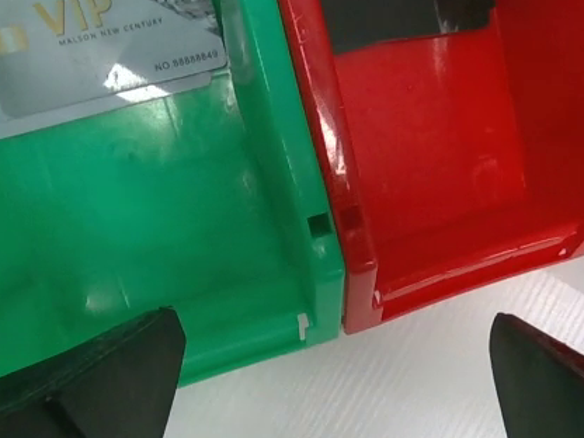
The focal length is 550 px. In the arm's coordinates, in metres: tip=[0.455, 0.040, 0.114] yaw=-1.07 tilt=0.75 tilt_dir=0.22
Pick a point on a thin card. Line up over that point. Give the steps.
Thin card: pixel (80, 21)
Going straight down, the gripper lands at: (295, 280)
Gap right in the image ≈ -0.072 m
Gap up in the image ≈ 0.092 m
Image right, in the arm's axes = (cos(yaw), sin(yaw)) = (cos(-1.07), sin(-1.07)) = (0.480, -0.877)
Image up, in the arm's axes = (-sin(yaw), cos(yaw)) = (0.877, 0.480)
Move = gap right × image right + gap up × image up = -0.072 × (0.480, -0.877) + 0.092 × (0.877, 0.480) = (0.046, 0.107) m
Target = tip + move = (0.455, 0.040) + (0.046, 0.107) = (0.501, 0.147) m
Distance to move = √(0.046² + 0.107²) = 0.116 m
Lined up to begin with (within 0.02 m)? 0.116 ≥ 0.02, so no
